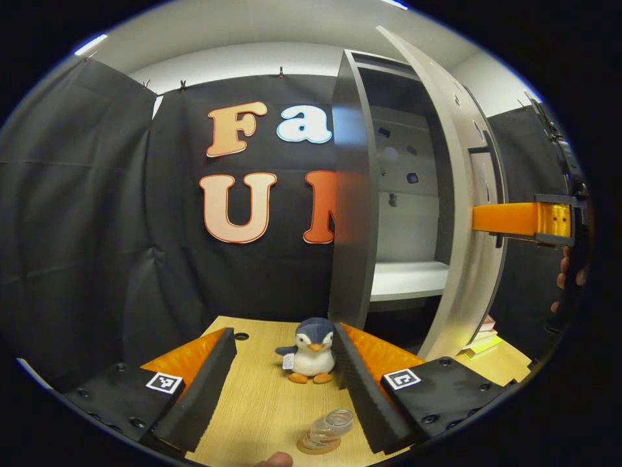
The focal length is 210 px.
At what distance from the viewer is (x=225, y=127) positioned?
2.551ft

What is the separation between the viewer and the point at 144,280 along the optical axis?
2.140 ft

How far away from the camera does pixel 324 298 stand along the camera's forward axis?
84.9cm

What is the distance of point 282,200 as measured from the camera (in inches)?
31.69

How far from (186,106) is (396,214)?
114.4cm

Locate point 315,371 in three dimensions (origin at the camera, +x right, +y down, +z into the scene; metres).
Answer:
(0.031, 0.424, 0.450)

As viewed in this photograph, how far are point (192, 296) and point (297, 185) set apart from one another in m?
0.766

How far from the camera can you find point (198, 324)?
2.820 ft

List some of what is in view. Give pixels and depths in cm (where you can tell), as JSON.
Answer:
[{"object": "white shelf", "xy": [407, 281], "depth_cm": 41.4}, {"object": "desk", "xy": [261, 401]}, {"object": "cabinet", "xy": [358, 195], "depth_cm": 42.4}, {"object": "penguin toy", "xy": [311, 350], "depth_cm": 43.9}, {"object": "coaster", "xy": [319, 446]}]

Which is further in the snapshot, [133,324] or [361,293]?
[133,324]

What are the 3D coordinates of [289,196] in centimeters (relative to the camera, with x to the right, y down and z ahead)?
(-8.1, -16.5, 80.5)

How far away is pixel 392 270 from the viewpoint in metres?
0.514

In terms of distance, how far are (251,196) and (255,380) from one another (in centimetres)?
74.9

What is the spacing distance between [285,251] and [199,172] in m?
0.560

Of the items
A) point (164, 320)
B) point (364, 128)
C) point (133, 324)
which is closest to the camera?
point (364, 128)

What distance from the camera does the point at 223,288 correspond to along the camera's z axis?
827mm

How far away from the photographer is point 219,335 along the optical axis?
0.122 metres

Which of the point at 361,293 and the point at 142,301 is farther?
the point at 142,301
